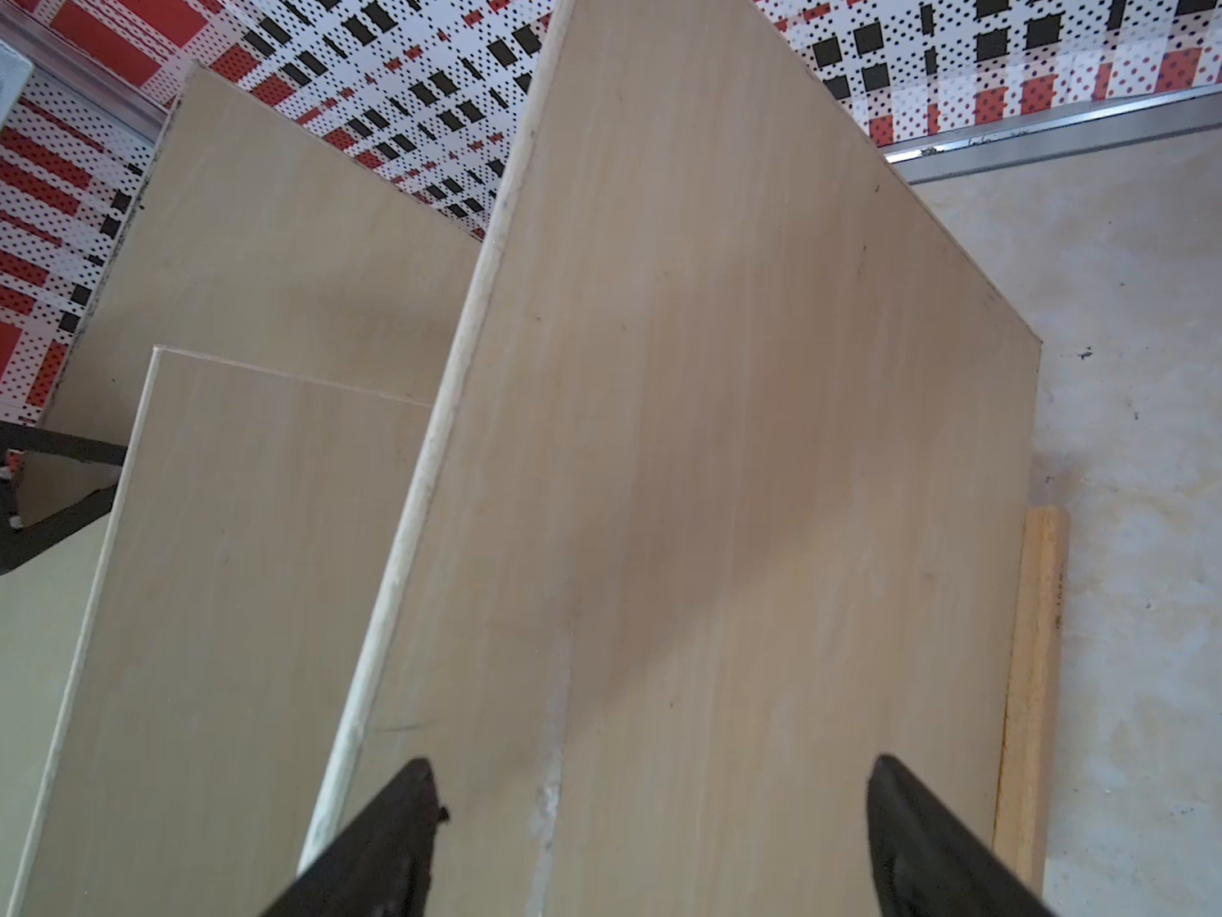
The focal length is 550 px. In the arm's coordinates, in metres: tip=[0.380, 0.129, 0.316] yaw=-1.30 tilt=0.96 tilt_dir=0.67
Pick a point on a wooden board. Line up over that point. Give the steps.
Wooden board: at (269, 462)
Going straight down, the gripper lands at: (795, 766)
Offset right in the picture ~ -0.222 m
Offset up in the picture ~ 0.118 m
Picture right, in the arm's axes = (cos(yaw), sin(yaw)) = (cos(-1.30), sin(-1.30)) = (0.267, -0.964)
Picture up, in the arm's axes = (-sin(yaw), cos(yaw)) = (0.964, 0.267)
Move = offset right * picture right + offset up * picture up = -0.222 * (0.267, -0.964) + 0.118 * (0.964, 0.267) = (0.054, 0.246) m
Target = tip + move = (0.380, 0.129) + (0.054, 0.246) = (0.434, 0.375) m
Distance to move = sqrt(0.054**2 + 0.246**2) = 0.252 m
Lined up before the move (within 0.02 m)? 0.252 >= 0.02, so no
